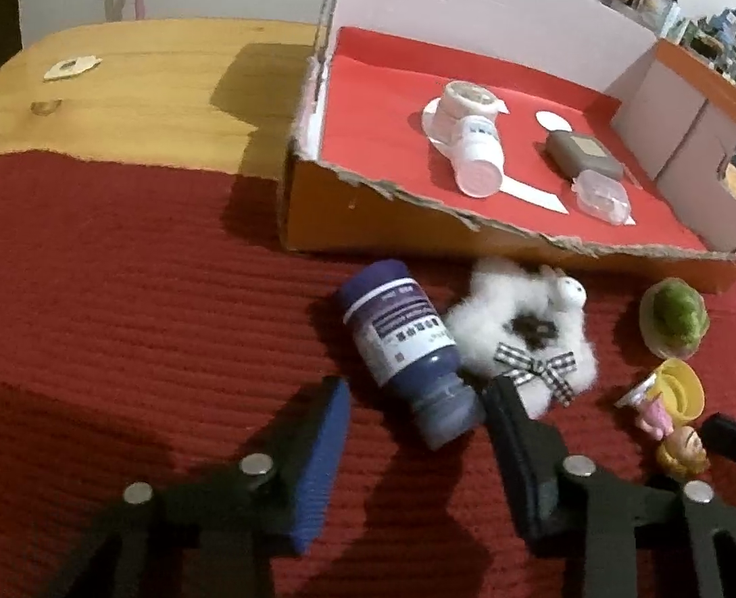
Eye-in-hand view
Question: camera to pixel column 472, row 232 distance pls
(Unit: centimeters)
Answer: 13.1 cm

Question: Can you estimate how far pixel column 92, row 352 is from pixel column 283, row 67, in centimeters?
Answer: 24.7 cm

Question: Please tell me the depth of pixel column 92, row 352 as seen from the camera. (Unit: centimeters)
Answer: 11.9 cm

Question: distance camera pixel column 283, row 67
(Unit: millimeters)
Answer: 273 mm

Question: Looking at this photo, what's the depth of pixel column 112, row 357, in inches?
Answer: 4.7 in

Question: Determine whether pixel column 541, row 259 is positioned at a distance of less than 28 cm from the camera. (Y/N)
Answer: Y

